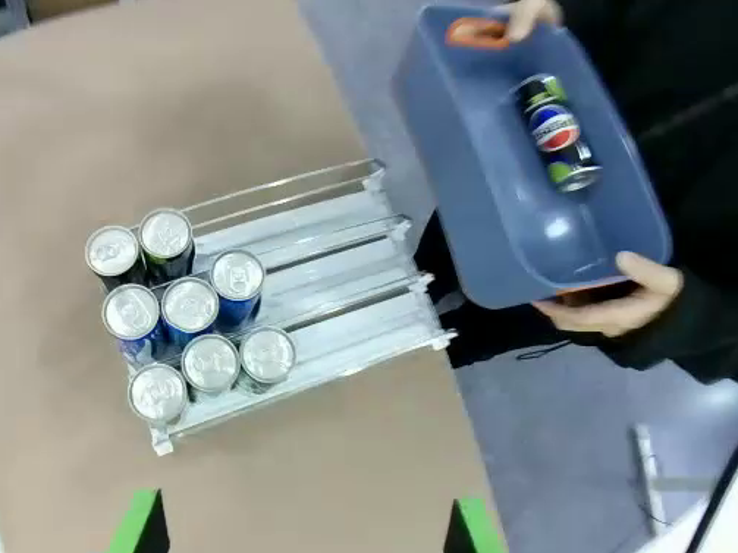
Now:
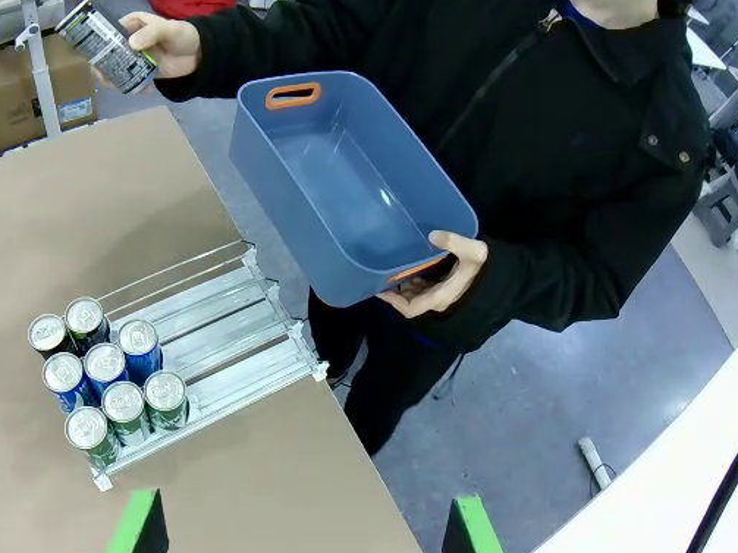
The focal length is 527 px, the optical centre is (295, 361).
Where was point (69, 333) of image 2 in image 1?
[142, 256]
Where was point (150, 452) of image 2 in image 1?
[228, 415]
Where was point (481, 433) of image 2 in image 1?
[543, 398]
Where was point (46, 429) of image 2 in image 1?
[99, 370]
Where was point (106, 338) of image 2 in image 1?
[189, 264]
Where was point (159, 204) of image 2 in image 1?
[265, 97]
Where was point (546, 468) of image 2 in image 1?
[598, 447]
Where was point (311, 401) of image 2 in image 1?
[427, 374]
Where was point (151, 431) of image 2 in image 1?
[232, 389]
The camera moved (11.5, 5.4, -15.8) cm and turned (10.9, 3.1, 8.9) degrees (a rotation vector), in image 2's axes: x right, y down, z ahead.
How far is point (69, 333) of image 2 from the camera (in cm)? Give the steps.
In image 1: (142, 256)
Lens distortion: too large to triangulate
Estimated depth ≈ 65.9 cm
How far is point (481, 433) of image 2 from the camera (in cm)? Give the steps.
In image 1: (543, 398)
Lens distortion: too large to triangulate
Estimated depth ≈ 184.4 cm
